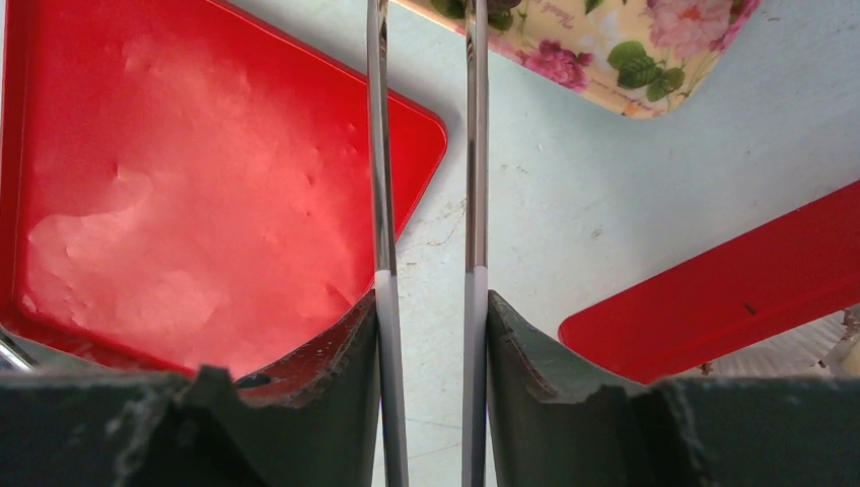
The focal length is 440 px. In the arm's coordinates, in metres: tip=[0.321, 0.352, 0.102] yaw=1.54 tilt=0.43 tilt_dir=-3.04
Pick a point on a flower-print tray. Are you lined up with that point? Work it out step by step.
Flower-print tray: pixel (631, 51)
Going straight down, the gripper lands at: (444, 200)
Error right in the picture ≈ 0.084 m
Error up in the picture ≈ 0.074 m
Picture right, in the arm's axes = (cos(yaw), sin(yaw)) = (cos(1.54), sin(1.54)) = (0.031, 1.000)
Picture up, in the arm's axes = (-sin(yaw), cos(yaw)) = (-1.000, 0.031)
Move = error right × picture right + error up × picture up = 0.084 × (0.031, 1.000) + 0.074 × (-1.000, 0.031) = (-0.071, 0.086) m
New position = tip + move = (0.321, 0.352) + (-0.071, 0.086) = (0.250, 0.438) m
Distance to move = √((-0.071)² + 0.086²) = 0.112 m
Lined up (within 0.02 m)? 0.112 ≥ 0.02, so no
